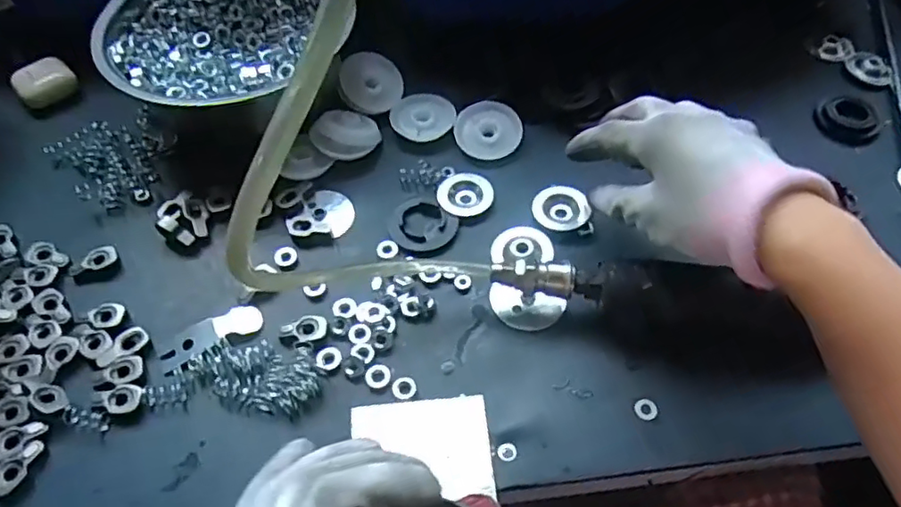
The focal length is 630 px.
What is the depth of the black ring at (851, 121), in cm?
46.7
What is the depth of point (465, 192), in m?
0.437
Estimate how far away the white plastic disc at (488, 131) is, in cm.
46.6
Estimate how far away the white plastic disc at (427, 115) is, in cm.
47.7
